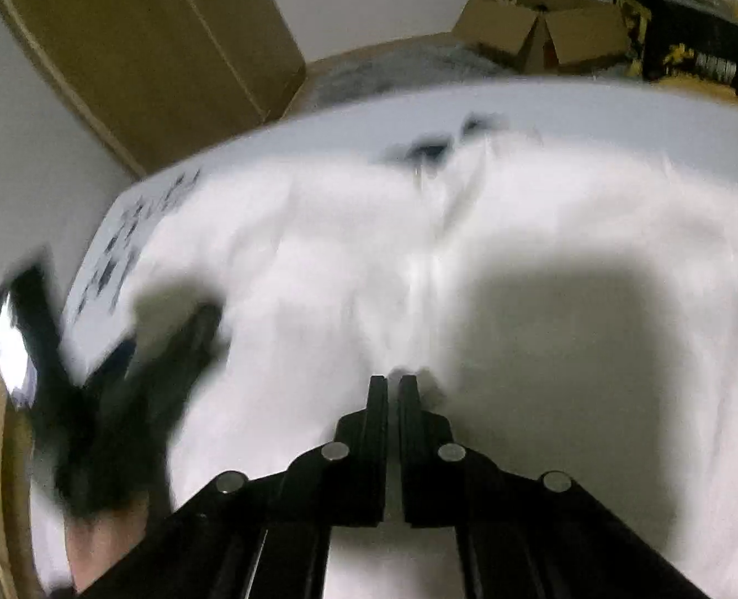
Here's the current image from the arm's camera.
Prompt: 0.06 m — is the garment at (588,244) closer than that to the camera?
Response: No.

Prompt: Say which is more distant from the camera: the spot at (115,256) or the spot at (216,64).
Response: spot at (216,64)

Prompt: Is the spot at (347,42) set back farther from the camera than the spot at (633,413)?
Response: Yes.

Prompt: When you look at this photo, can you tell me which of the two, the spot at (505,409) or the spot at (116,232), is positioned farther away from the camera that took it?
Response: spot at (116,232)

